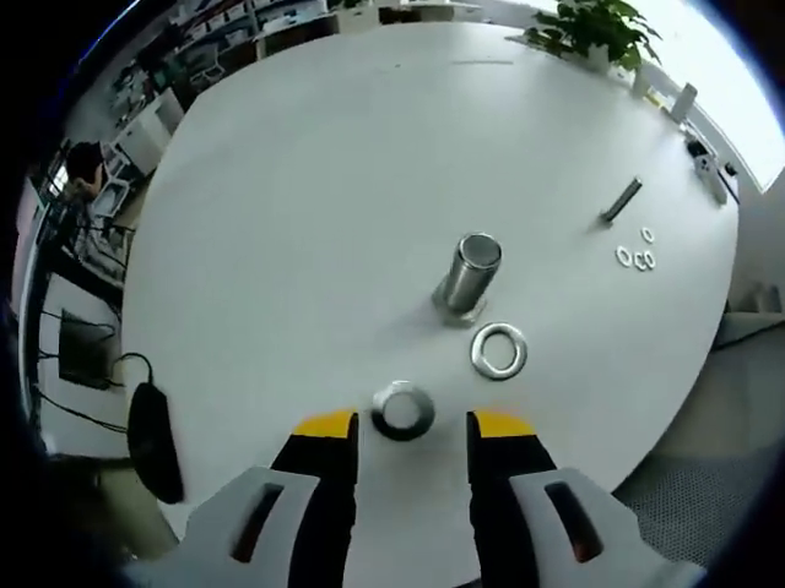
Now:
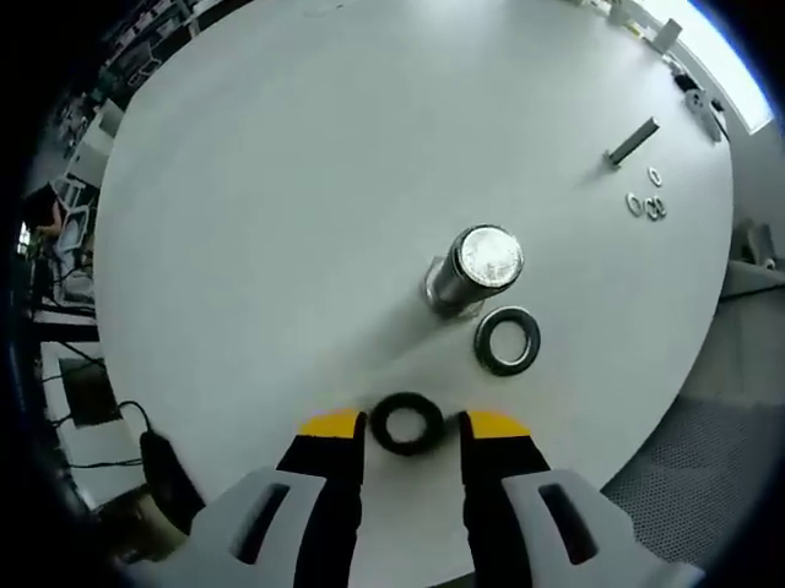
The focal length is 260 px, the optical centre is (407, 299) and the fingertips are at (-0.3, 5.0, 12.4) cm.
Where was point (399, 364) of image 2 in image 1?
[406, 359]
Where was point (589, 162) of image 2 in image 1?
[585, 220]
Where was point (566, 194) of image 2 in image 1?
[560, 244]
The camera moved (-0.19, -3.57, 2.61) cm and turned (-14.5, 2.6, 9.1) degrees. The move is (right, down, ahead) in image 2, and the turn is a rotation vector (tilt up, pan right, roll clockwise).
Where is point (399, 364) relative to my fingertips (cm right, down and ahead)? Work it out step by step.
Match in image 1: (406, 359)
Lens distortion: small
Without the rotation = (406, 359) rotated by (14.5, -2.6, -9.1) degrees = (398, 293)
Parallax in y = 293 - 364 = -71 px
Pixels from centre = 293 - 299 = -6 px
Depth = (focal length × move down - pixels from centre × move ahead) / parallax = (260 × (-3.57) - (-6) × 2.61) / (-71) = (-928.2 - (-15.66)) / (-71) = -912.54 / (-71) = 12.9 cm
Right of the camera = (x - centre x) × depth / focal length = (399 - 407) × 12.9 / 260 = -0.4 cm
Down from the camera = (y - centre y) × depth / focal length = (364 - 299) × 12.9 / 260 = 3.2 cm
From the fingertips = (right, down, depth) - fingertips = (-0.4, 3.2, 12.9) - (-0.3, 5.0, 12.4) = (-0.1, -1.8, 0.5) cm
Between the fingers? maybe
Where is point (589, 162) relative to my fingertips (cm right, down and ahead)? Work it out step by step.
Match in image 1: (585, 220)
Lens distortion: too large to triangulate
Depth by eye ≈ 13.4 cm
Right of the camera ≈ 13.2 cm
Down from the camera ≈ -9.9 cm
From the fingertips = (right, down, depth) - fingertips = (13.2, -9.9, 13.4) - (-0.3, 5.0, 12.4) = (13.5, -14.9, 1.0) cm
Between the fingers? no
